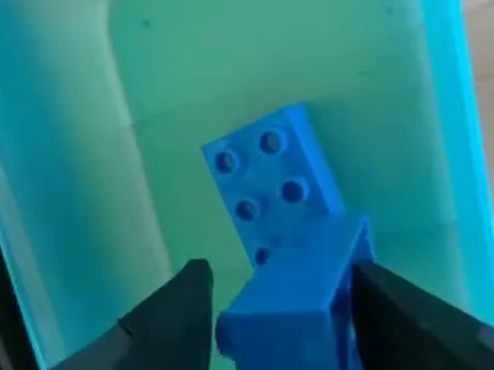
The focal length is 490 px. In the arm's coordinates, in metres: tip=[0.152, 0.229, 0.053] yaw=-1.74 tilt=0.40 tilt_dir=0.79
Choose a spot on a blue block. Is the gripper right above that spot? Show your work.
Blue block: pixel (296, 334)
Going straight down, the gripper lands at: (278, 288)
Gap right in the image: about 0.009 m
Gap up in the image: about -0.001 m
Image right, in the arm's axes = (cos(yaw), sin(yaw)) = (cos(-1.74), sin(-1.74)) = (-0.168, -0.986)
Image up, in the arm's axes = (-sin(yaw), cos(yaw)) = (0.986, -0.168)
Move = gap right * image right + gap up * image up = 0.009 * (-0.168, -0.986) + (-0.001) * (0.986, -0.168) = (-0.002, -0.009) m
New position = tip + move = (0.152, 0.229) + (-0.002, -0.009) = (0.150, 0.220) m
Length of the move = sqrt((-0.002)^2 + (-0.009)^2) = 0.009 m
Lined up (within 0.02 m)? 0.009 < 0.02, so yes
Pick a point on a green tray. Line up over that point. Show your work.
Green tray: pixel (76, 122)
Going straight down, the gripper lands at: (278, 288)
Gap right in the image: about -0.094 m
Gap up in the image: about 0.041 m
Image right, in the arm's axes = (cos(yaw), sin(yaw)) = (cos(-1.74), sin(-1.74)) = (-0.168, -0.986)
Image up, in the arm's axes = (-sin(yaw), cos(yaw)) = (0.986, -0.168)
Move = gap right * image right + gap up * image up = -0.094 * (-0.168, -0.986) + 0.041 * (0.986, -0.168) = (0.056, 0.086) m
New position = tip + move = (0.152, 0.229) + (0.056, 0.086) = (0.208, 0.315) m
Length of the move = sqrt(0.056^2 + 0.086^2) = 0.103 m
Lined up before the move (within 0.02 m)? 0.103 >= 0.02, so no
